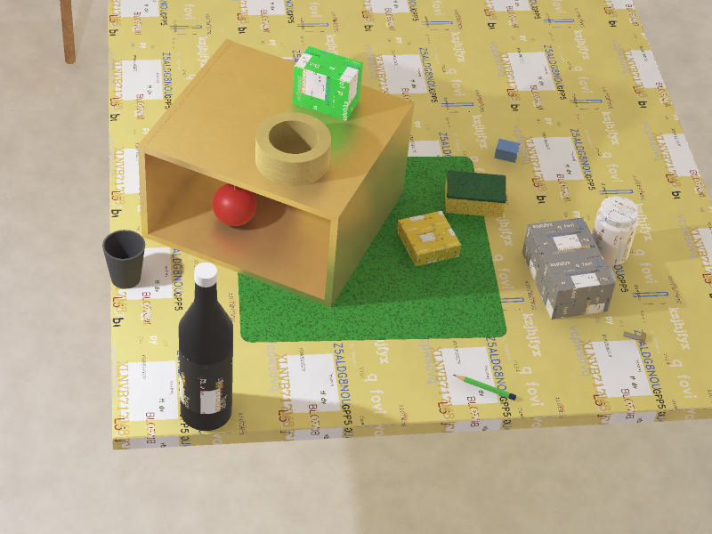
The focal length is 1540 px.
[INFO] the box at pixel column 568, row 268 range from camera (cm): 243
[INFO] depth reading for the jar at pixel column 615, row 229 (cm): 247
[INFO] the cup at pixel column 124, row 257 distance to camera (cm): 244
[INFO] the sponge at pixel column 475, row 194 depth value (cm): 257
[INFO] line length the cup at pixel column 124, row 257 to the box at pixel column 568, row 268 (cm): 70
[INFO] the point at column 13, row 398 behind the point at column 460, row 250 (depth) (cm): 74
